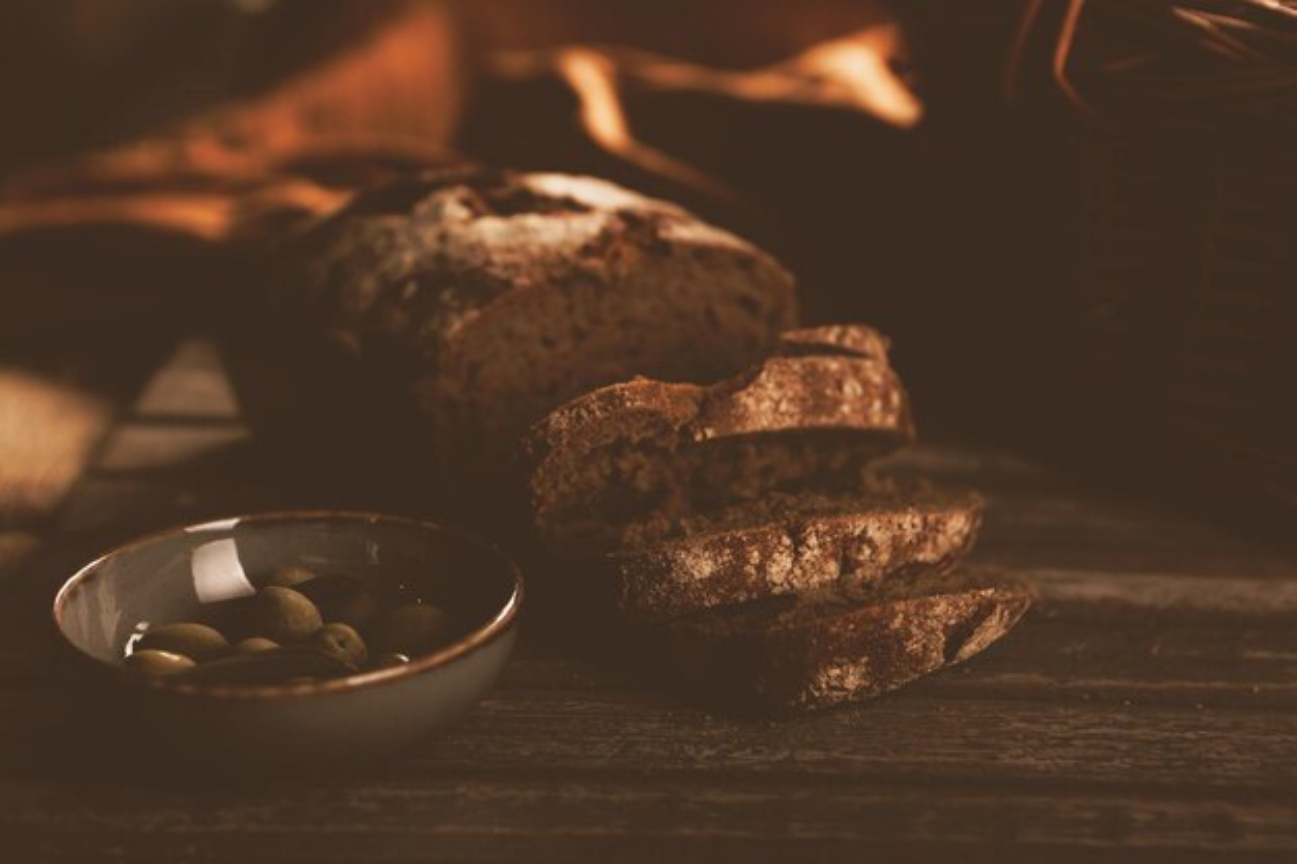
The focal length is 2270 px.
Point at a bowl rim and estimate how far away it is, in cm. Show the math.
Position in the image: (322, 684)
Edge pixels: (52, 618), (521, 601)
Apparent size = √((521 − 52)² + (618 − 601)²) = 469 px
Actual size ≈ 12.7 cm
Distance from the camera = focal length × actual size ÷ apparent size = 2270 × 12.7 ÷ 469 = 61.5 cm
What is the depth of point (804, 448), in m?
0.757
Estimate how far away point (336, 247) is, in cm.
87.0
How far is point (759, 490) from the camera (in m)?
0.740
